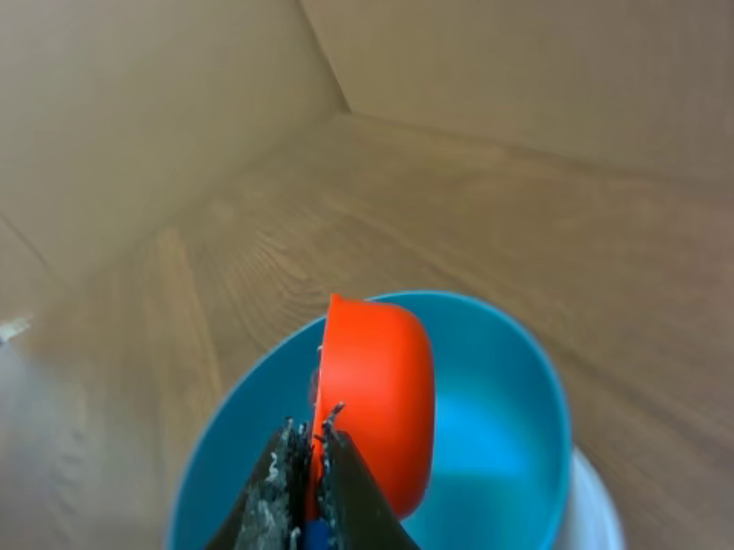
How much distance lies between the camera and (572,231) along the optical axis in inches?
15.57

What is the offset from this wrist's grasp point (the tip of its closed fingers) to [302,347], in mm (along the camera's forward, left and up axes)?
(173, 27, -5)

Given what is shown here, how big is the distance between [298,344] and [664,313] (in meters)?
0.214

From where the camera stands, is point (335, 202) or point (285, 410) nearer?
point (285, 410)

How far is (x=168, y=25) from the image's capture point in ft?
2.652

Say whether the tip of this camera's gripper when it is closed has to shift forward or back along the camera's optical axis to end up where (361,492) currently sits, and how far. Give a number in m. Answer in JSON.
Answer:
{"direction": "back", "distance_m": 0.027}

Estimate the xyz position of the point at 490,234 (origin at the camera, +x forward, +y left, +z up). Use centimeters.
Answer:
(43.9, -10.5, 3.5)

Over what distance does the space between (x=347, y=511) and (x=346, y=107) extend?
922 millimetres

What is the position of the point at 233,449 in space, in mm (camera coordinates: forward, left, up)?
(244, 67, -88)

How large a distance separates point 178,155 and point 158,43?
0.623ft

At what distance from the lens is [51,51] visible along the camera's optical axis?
76.7 cm

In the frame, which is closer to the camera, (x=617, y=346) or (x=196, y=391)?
(x=617, y=346)

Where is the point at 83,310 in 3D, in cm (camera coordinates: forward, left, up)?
(77.3, 46.4, -5.9)

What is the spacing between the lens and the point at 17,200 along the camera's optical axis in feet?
2.710

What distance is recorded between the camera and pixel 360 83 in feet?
2.564

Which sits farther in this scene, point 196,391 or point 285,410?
point 196,391

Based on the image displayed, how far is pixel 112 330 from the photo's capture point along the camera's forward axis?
2.147 feet

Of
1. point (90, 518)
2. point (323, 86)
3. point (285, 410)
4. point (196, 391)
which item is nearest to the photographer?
point (285, 410)

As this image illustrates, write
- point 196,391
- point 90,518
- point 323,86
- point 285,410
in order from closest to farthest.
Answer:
point 285,410 → point 90,518 → point 196,391 → point 323,86

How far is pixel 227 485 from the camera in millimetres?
234

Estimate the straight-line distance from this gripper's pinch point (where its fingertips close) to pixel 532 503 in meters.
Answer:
0.147

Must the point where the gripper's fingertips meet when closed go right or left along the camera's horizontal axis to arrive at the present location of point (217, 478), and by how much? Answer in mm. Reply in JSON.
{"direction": "left", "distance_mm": 63}

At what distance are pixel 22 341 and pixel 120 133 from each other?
0.401 m

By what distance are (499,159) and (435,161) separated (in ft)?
0.291

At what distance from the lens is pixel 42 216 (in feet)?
2.775

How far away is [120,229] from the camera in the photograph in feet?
2.952

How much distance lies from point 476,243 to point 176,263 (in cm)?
48.8
